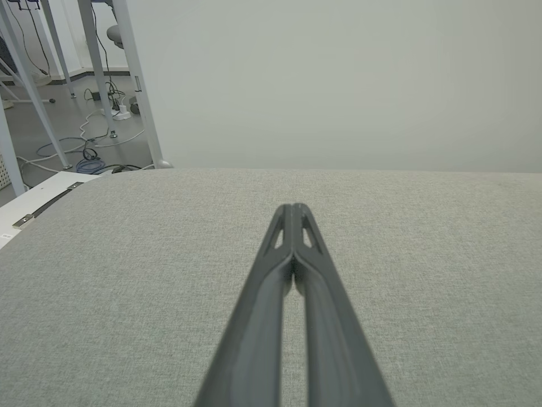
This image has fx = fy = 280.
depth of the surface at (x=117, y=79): 248 centimetres
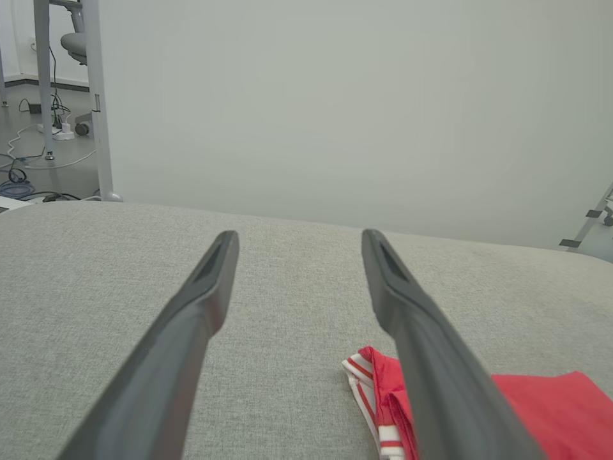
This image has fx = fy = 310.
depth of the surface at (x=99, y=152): 63 centimetres
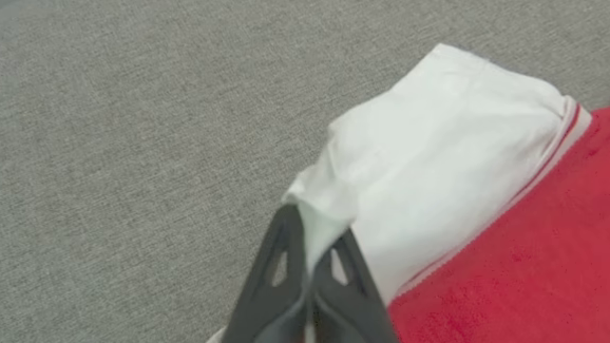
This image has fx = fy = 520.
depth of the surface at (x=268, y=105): 24 centimetres
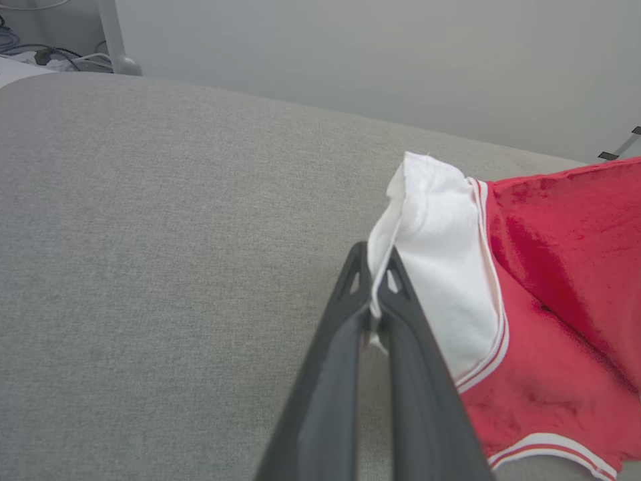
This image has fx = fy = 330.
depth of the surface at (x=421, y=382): 6 centimetres
